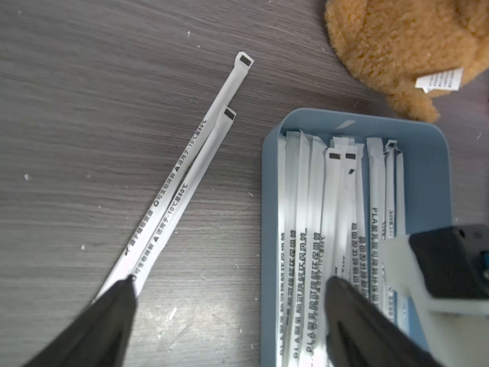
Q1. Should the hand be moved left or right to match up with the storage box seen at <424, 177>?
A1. Right.

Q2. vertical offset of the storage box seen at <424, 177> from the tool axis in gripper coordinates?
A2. Down by 3.1 centimeters.

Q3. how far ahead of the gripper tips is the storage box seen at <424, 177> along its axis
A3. Approximately 14.0 centimeters.

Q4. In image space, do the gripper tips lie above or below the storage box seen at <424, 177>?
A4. Below.

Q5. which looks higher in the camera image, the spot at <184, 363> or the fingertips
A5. The fingertips.

